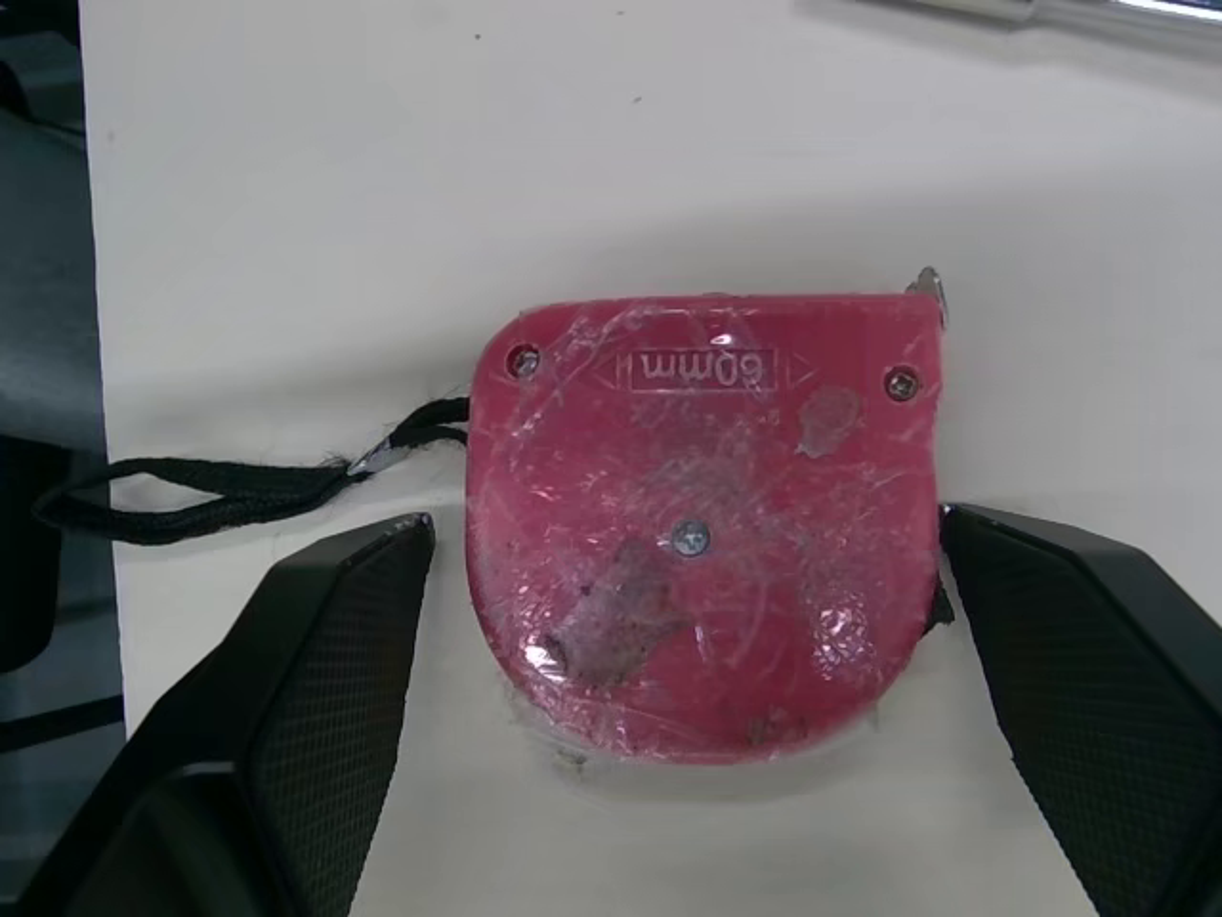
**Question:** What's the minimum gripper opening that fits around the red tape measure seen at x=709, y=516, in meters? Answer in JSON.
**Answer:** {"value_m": 0.056}

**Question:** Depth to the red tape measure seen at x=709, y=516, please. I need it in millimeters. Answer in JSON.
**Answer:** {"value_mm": 86}

